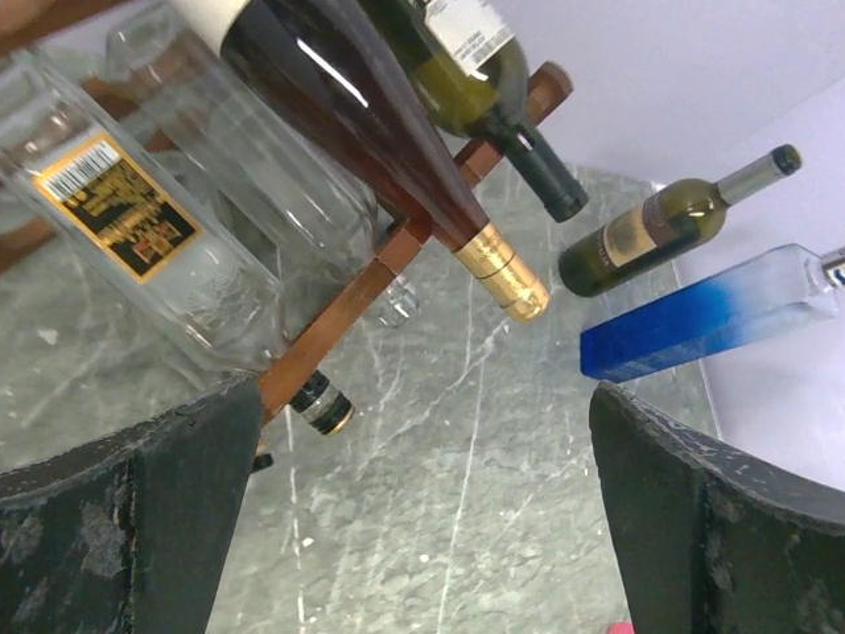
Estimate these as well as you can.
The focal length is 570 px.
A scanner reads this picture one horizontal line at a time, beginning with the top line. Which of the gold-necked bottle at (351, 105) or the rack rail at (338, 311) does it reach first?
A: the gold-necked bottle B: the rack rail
A
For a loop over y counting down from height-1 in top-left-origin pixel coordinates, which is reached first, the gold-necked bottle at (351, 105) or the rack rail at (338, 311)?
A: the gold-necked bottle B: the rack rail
B
